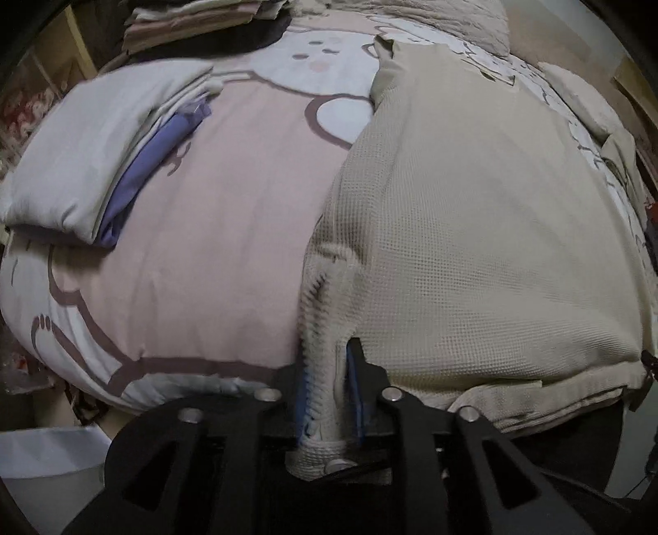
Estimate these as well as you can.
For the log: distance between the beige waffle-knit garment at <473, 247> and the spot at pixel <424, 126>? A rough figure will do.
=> 0.13 m
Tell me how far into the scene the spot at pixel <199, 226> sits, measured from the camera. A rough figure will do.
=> 0.14 m
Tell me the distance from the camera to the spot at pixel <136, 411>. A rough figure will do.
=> 0.12 m
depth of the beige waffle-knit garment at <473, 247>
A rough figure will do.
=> 0.15 m
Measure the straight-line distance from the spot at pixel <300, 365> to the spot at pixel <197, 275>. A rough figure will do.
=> 0.08 m
